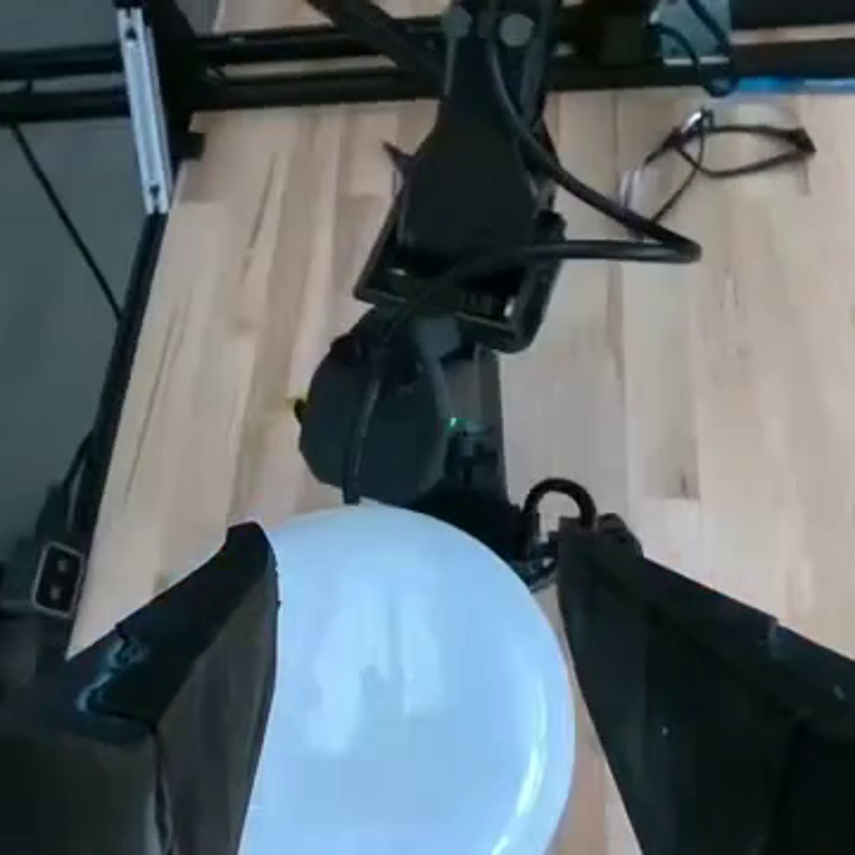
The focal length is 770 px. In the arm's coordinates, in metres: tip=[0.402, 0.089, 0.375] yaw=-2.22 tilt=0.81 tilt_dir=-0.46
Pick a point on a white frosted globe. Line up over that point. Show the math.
White frosted globe: at (397, 711)
Going straight down, the gripper lands at: (496, 730)
Gap right in the image ≈ -0.016 m
Gap up in the image ≈ -0.014 m (measured parallel to the ground, though from here the point appears above the landing spot)
Image right, in the arm's axes = (cos(yaw), sin(yaw)) = (cos(-2.22), sin(-2.22)) = (-0.605, -0.797)
Image up, in the arm's axes = (-sin(yaw), cos(yaw)) = (0.797, -0.605)
Move = gap right × image right + gap up × image up = -0.016 × (-0.605, -0.797) + (-0.014) × (0.797, -0.605) = (-0.001, 0.021) m
Goal = tip + move = (0.402, 0.089) + (-0.001, 0.021) = (0.401, 0.110) m
Length of the move = √((-0.001)² + 0.021²) = 0.021 m
Lined up before the move (within 0.02 m)? 0.021 ≥ 0.02, so no
